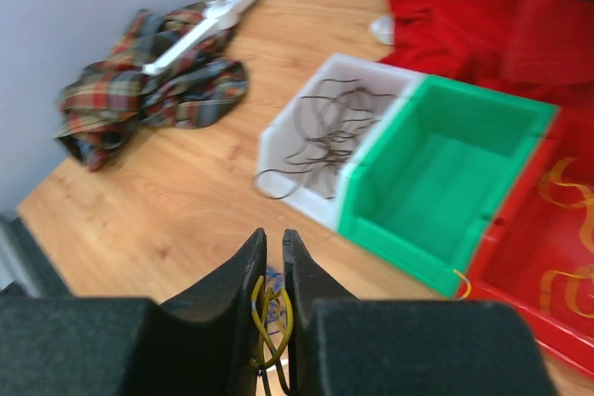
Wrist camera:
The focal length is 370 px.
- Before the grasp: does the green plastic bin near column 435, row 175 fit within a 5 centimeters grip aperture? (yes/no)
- no
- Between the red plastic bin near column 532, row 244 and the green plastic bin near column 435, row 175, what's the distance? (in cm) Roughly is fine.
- roughly 11 centimeters
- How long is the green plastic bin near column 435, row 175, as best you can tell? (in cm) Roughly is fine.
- roughly 18 centimeters
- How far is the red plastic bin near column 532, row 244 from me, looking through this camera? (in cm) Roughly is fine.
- roughly 32 centimeters
